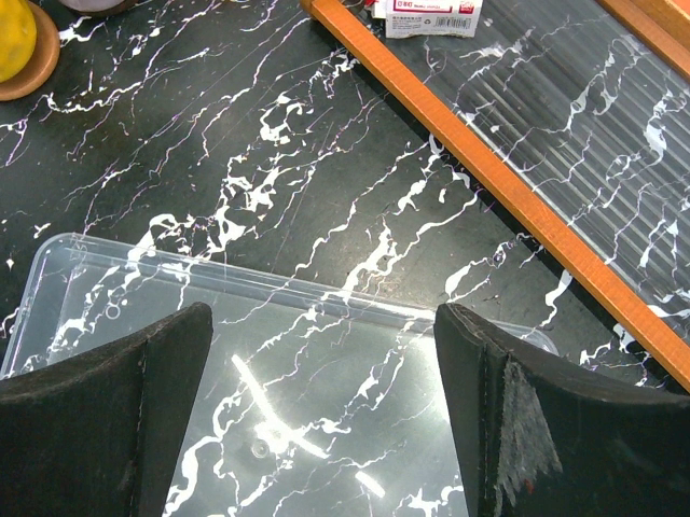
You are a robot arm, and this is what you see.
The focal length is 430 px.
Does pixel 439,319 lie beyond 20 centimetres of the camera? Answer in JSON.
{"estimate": false}
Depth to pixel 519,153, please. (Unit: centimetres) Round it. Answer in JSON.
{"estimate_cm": 32}
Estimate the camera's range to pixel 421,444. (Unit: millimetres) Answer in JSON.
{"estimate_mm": 297}
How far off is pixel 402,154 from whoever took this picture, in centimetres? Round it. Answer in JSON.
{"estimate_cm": 33}
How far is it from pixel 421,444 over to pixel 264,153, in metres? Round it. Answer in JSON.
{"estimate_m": 0.24}
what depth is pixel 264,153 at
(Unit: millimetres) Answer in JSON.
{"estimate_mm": 330}
